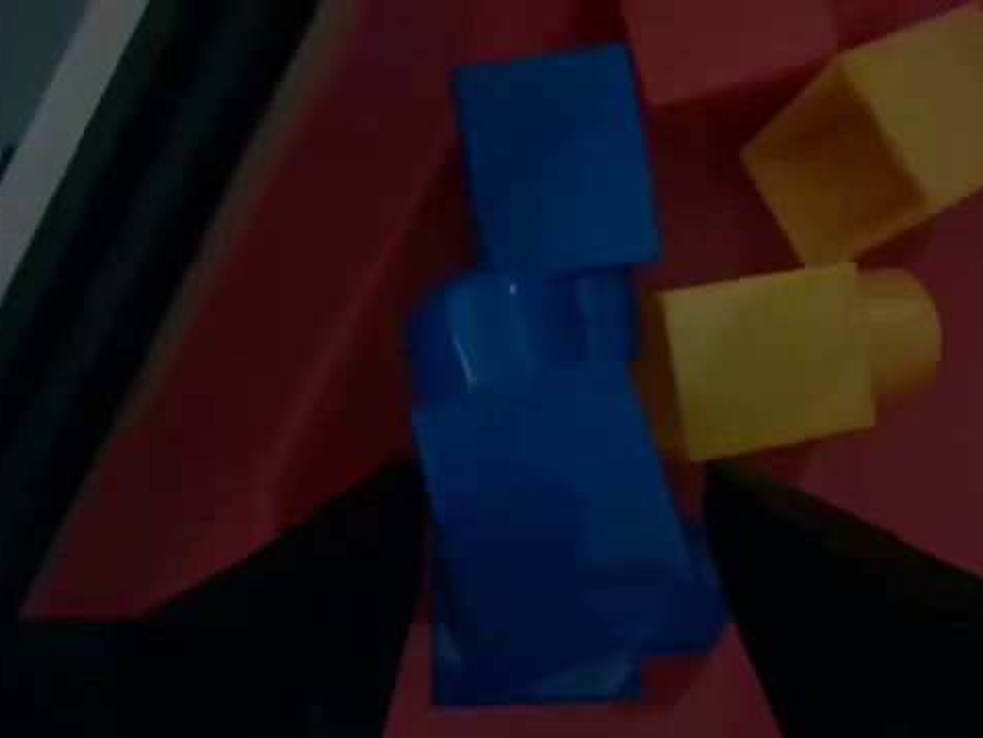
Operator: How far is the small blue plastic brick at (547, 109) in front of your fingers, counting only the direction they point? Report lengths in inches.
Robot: 0.9 inches
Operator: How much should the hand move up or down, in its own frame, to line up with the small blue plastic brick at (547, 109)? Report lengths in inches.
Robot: 2.3 inches up
